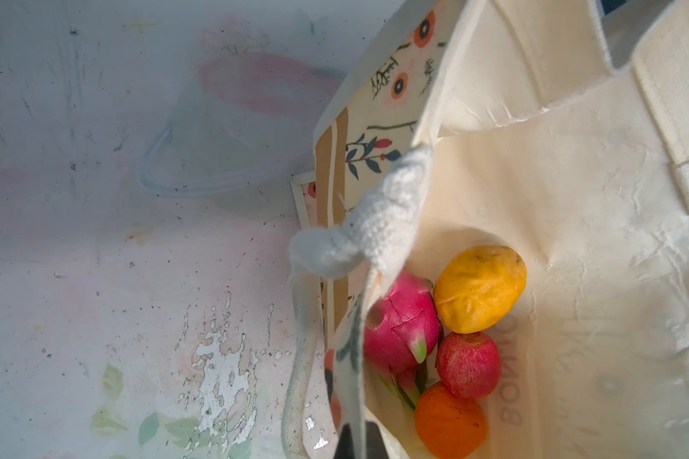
The displacement taking the pink dragon fruit seen at column 396, row 327 to the yellow-orange fruit seen at column 478, row 289, expressed in the camera's left/right, up/down and forward/back, is 6.7 cm right, 3.0 cm up and 0.2 cm back.
Horizontal move in the image needed to bring the pink dragon fruit seen at column 396, row 327 to the grocery bag seen at column 536, row 189: right.
The vertical direction in the picture that takes the grocery bag seen at column 536, row 189 to the red apple seen at column 468, row 364 is down.
To sit at the horizontal centre of the frame, the red apple seen at column 468, row 364 should move left.
